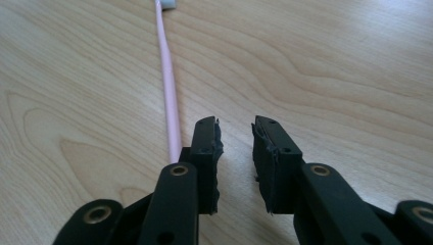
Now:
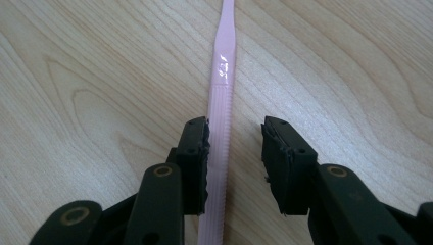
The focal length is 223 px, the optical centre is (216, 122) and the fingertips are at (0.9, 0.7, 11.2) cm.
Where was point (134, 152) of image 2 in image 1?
[71, 148]
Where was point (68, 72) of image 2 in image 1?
[24, 99]
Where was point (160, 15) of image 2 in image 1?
[102, 50]
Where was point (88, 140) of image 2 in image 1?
[31, 146]
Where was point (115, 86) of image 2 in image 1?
[62, 101]
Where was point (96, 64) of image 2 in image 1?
[48, 89]
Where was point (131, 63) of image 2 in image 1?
[76, 83]
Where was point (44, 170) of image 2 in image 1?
out of view
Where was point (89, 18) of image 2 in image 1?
[48, 61]
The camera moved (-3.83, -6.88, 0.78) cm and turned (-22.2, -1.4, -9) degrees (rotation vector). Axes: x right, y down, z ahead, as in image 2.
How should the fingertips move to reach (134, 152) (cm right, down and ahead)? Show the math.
Match in image 1: (71, 148)
Lens distortion: small
Without the rotation = (71, 148) rotated by (22.2, 1.4, 9) degrees = (76, 37)
Disparity in y = 37 - 152 = -115 px
Pixels from centre = 37 - 122 = -85 px
Depth = (focal length * move down - pixels from centre * move ahead) / disparity = (223 * (-6.88) - (-85) * 0.78) / (-115) = (-1534.24 - (-66.3)) / (-115) = -1467.94 / (-115) = 12.8 cm
Right of the camera = (x - centre x) * depth / focal length = (134 - 216) * 12.8 / 223 = -4.7 cm
Down from the camera = (y - centre y) * depth / focal length = (152 - 122) * 12.8 / 223 = 1.7 cm
From the fingertips = (right, down, depth) - fingertips = (-4.7, 1.7, 12.8) - (0.9, 0.7, 11.2) = (-5.6, 1.0, 1.6) cm
Between the fingers? no
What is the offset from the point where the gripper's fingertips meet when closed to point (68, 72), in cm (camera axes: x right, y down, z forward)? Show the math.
Match in image 1: (24, 99)
Lens distortion: small
Without the rotation = (24, 99) rotated by (22.2, 1.4, 9) degrees = (18, -31)
Disparity in y = -31 - 72 = -103 px
Pixels from centre = -31 - 122 = -153 px
Depth = (focal length * move down - pixels from centre * move ahead) / disparity = (223 * (-6.88) - (-153) * 0.78) / (-103) = (-1534.24 - (-119.34)) / (-103) = -1414.9 / (-103) = 13.7 cm
Right of the camera = (x - centre x) * depth / focal length = (68 - 216) * 13.7 / 223 = -9.1 cm
Down from the camera = (y - centre y) * depth / focal length = (72 - 122) * 13.7 / 223 = -3.1 cm
From the fingertips = (right, down, depth) - fingertips = (-9.1, -3.1, 13.7) - (0.9, 0.7, 11.2) = (-10.0, -3.8, 2.5) cm
Between the fingers? no
